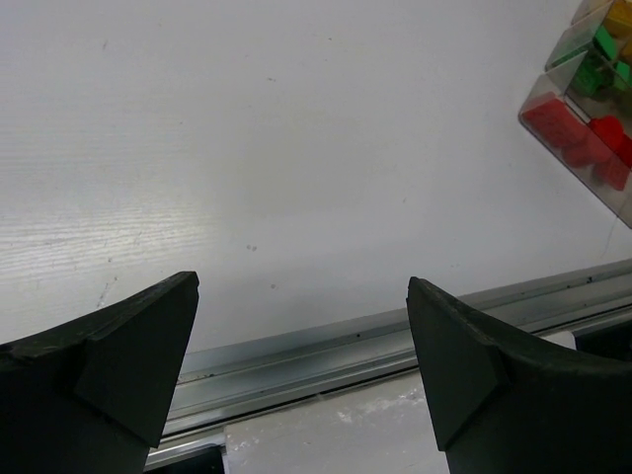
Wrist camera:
The camera sees the bare table near <297, 148> at a depth of 0.368 m.
The estimated depth of pixel <39, 281> from the camera is 0.303 m.
Along the camera's viewing axis, pixel <578, 108> is 0.474 m out.
